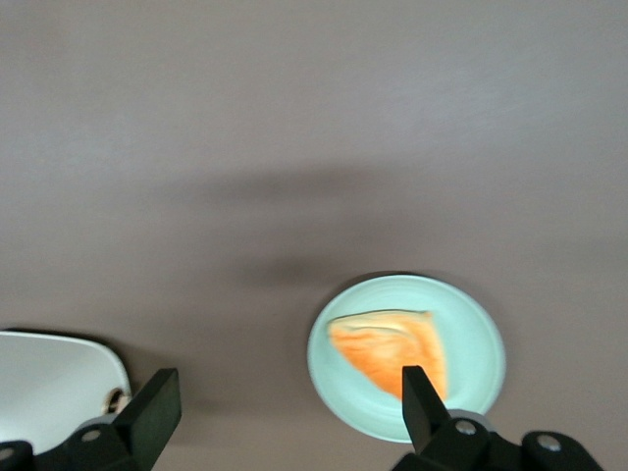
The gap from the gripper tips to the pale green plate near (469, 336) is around 297 millimeters.
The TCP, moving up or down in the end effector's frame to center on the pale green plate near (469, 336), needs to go 82 millimeters down.
